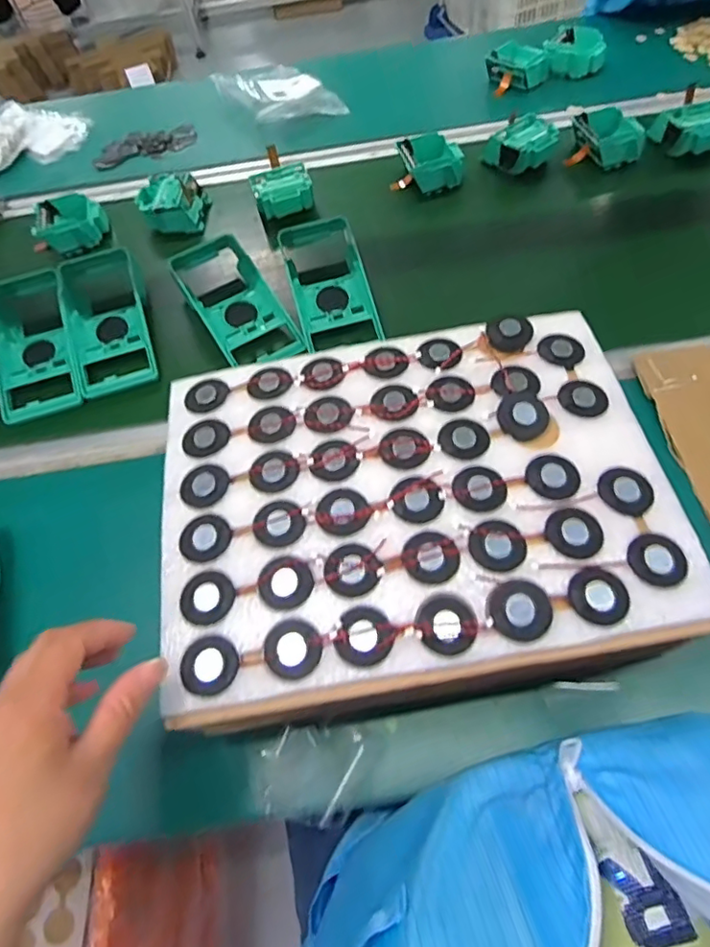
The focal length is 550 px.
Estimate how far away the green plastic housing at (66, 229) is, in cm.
71.5
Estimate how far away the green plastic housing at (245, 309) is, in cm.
60.2
